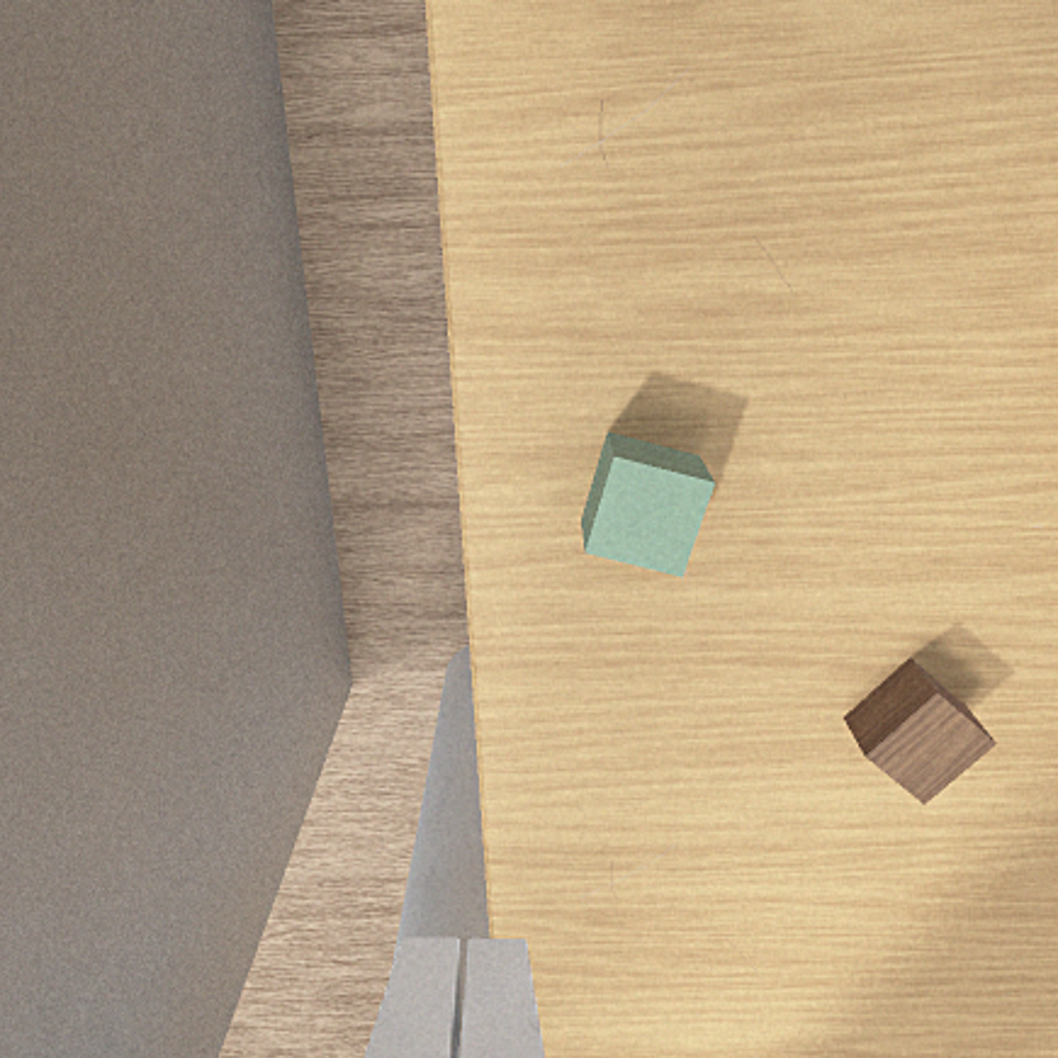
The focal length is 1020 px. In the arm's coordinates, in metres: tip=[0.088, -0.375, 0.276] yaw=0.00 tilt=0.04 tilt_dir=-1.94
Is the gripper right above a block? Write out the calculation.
Block: at (918, 730)
Where the gripper would land: (515, 417)
Error right in the image ~ 0.134 m
Error up in the image ~ -0.095 m
Image right, in the arm's axes = (cos(yaw), sin(yaw)) = (cos(0.00), sin(0.00)) = (1.000, 0.000)
Image up, in the arm's axes = (-sin(yaw), cos(yaw)) = (0.000, 1.000)
Move = error right * image right + error up * image up = 0.134 * (1.000, 0.000) + (-0.095) * (0.000, 1.000) = (0.134, -0.095) m
New position = tip + move = (0.088, -0.375) + (0.134, -0.095) = (0.222, -0.470) m
Length of the move = sqrt(0.134**2 + (-0.095)**2) = 0.164 m
Lined up (within 0.02 m)? 0.164 >= 0.02, so no
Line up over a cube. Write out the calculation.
Cube: at (645, 504)
Where the gripper would land: (515, 417)
Error right in the image ~ 0.040 m
Error up in the image ~ -0.018 m
Image right, in the arm's axes = (cos(yaw), sin(yaw)) = (cos(0.00), sin(0.00)) = (1.000, 0.000)
Image up, in the arm's axes = (-sin(yaw), cos(yaw)) = (0.000, 1.000)
Move = error right * image right + error up * image up = 0.040 * (1.000, 0.000) + (-0.018) * (0.000, 1.000) = (0.040, -0.018) m
New position = tip + move = (0.088, -0.375) + (0.040, -0.018) = (0.128, -0.393) m
Length of the move = sqrt(0.040**2 + (-0.018)**2) = 0.044 m
Lined up before the move (within 0.02 m)? 0.044 >= 0.02, so no
